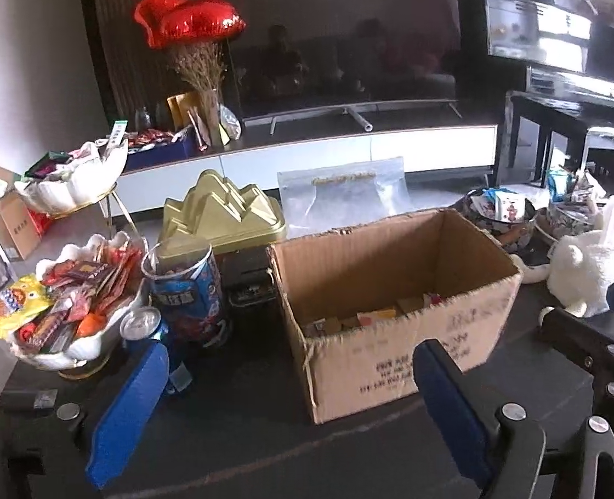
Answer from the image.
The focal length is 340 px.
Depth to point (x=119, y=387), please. 8.2 centimetres
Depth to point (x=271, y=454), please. 31.4 centimetres
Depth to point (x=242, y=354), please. 43.5 centimetres
